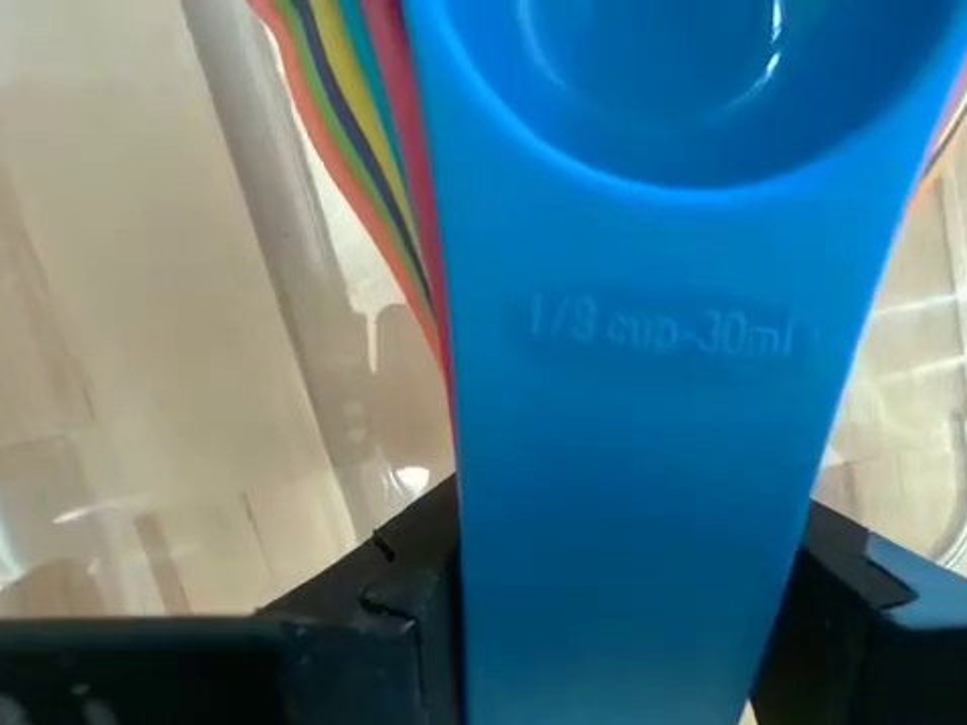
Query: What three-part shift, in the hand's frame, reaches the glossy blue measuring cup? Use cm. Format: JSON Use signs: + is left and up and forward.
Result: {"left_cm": -0.1, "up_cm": 5.4, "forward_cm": -3.6}
